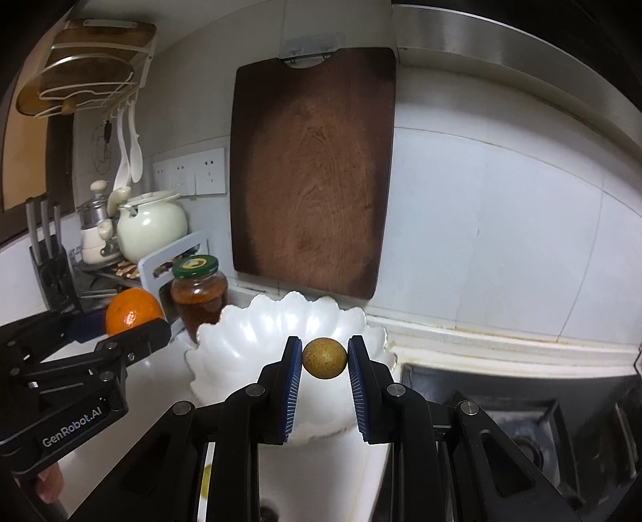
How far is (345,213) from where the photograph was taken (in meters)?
0.347

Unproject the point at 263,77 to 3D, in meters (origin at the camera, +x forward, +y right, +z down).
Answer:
(0.295, -0.098, -0.319)

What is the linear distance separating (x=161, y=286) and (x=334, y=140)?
36.6 cm

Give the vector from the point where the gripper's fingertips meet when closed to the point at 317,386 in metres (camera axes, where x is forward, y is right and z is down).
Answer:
(0.201, -0.011, 0.123)

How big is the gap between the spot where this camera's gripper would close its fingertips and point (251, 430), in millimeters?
77

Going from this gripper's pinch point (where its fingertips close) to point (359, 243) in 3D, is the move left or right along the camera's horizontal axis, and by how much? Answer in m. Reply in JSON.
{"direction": "right", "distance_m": 0.050}

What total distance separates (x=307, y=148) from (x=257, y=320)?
0.291 m

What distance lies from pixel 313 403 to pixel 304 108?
41.5 cm

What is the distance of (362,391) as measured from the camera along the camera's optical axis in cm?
7.6

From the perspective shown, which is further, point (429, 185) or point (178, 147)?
point (178, 147)

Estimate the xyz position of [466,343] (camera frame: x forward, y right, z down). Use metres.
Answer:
(0.379, 0.252, 0.121)

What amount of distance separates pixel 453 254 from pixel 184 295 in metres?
0.426

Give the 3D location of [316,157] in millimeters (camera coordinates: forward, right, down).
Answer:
(328, -12, -169)

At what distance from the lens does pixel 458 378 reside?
1.100 feet

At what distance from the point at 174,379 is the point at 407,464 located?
39.7cm

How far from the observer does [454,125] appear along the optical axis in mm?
268

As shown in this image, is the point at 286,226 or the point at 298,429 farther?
the point at 286,226

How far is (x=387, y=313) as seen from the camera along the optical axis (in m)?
0.427

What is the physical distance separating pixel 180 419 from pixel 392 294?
38.9 centimetres

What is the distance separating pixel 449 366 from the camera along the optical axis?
0.367 meters

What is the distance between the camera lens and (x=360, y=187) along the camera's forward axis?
325 millimetres

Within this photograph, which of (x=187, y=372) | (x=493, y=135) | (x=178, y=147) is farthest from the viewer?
(x=178, y=147)

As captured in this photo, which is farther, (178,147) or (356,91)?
(178,147)

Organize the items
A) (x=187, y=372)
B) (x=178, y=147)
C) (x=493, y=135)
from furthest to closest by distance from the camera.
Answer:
1. (x=178, y=147)
2. (x=187, y=372)
3. (x=493, y=135)

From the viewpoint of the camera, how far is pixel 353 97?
0.275 meters

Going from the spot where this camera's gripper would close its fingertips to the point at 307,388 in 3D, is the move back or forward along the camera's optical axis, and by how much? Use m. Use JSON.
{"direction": "forward", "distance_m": 0.197}

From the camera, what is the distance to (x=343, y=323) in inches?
16.32
